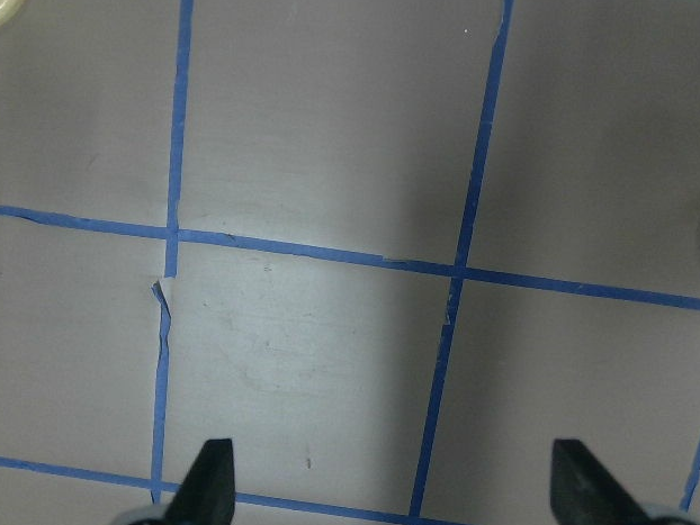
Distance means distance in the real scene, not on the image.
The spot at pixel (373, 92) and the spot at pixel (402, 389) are 10 inches apart.
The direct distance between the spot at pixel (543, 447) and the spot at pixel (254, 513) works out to 11 inches.
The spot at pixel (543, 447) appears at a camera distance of 18 inches.
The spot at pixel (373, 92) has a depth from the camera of 16 inches.
